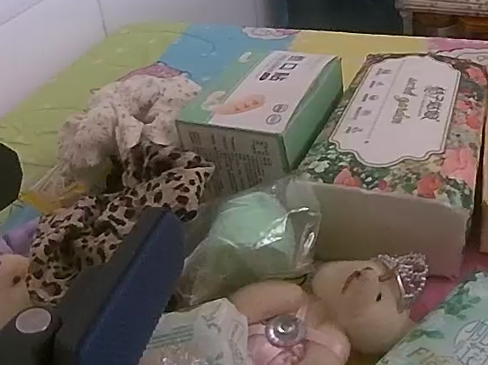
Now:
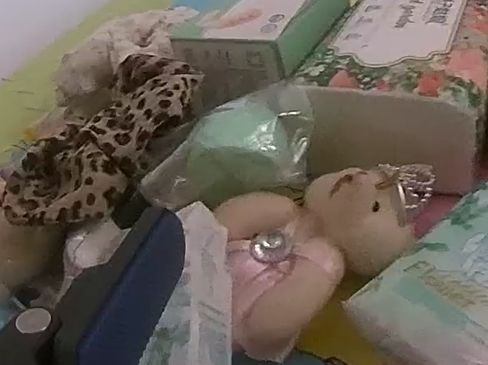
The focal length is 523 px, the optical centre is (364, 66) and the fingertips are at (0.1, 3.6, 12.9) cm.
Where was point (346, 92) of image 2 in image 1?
[350, 191]
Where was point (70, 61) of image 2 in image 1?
[75, 134]
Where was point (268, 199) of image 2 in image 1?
[279, 286]
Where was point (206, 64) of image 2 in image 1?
[211, 148]
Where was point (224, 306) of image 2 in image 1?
out of view
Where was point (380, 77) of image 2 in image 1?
[382, 178]
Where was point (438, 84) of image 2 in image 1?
[435, 186]
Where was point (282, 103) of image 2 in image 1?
[291, 199]
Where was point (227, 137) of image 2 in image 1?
[244, 234]
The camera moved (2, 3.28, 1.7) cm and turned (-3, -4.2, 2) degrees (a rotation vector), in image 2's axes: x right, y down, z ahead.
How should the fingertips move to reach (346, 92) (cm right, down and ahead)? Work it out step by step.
Match in image 1: (350, 191)
Lens distortion: small
Without the rotation = (350, 191) rotated by (3, 4.2, -2) degrees = (392, 162)
Parallax in y = 162 − 92 = 70 px
Pixels from centre = 162 − 66 = 96 px
Depth = (focal length × move down − pixels from centre × move ahead) ÷ parallax = (523 × 3.28 − 96 × 1.7) ÷ 70 = (1715.44 − 163.2) ÷ 70 = 1552.24 ÷ 70 = 22.2 cm
Right of the camera = (x − centre x) × depth ÷ focal length = (346 − 364) × 22.2 ÷ 523 = -0.8 cm
Down from the camera = (y − centre y) × depth ÷ focal length = (92 − 66) × 22.2 ÷ 523 = 1.1 cm
From the fingertips = (right, down, depth) − fingertips = (-0.8, 1.1, 22.2) − (0.1, 3.6, 12.9) = (-0.9, -2.5, 9.3) cm
Between the fingers? no
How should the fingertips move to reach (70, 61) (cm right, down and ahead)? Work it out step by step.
Match in image 1: (75, 134)
Lens distortion: noticeable, but triangulation still works here
Without the rotation = (75, 134) rotated by (3, 4.2, -2) degrees = (127, 113)
Parallax in x = 127 − 70 = 57 px
Pixels from centre = 127 − 364 = -237 px
Depth = (focal length × move right − pixels from centre × move ahead) ÷ parallax = (523 × 2 − (-237) × 1.7) ÷ 57 = (1046 − (-402.9)) ÷ 57 = 1448.9 ÷ 57 = 25.4 cm
Right of the camera ≈ -16.1 cm
Down from the camera ≈ -0.3 cm
From the fingertips = (right, down, depth) − fingertips = (-16.1, -0.3, 25.4) − (0.1, 3.6, 12.9) = (-16.2, -3.9, 12.5) cm
Between the fingers? no
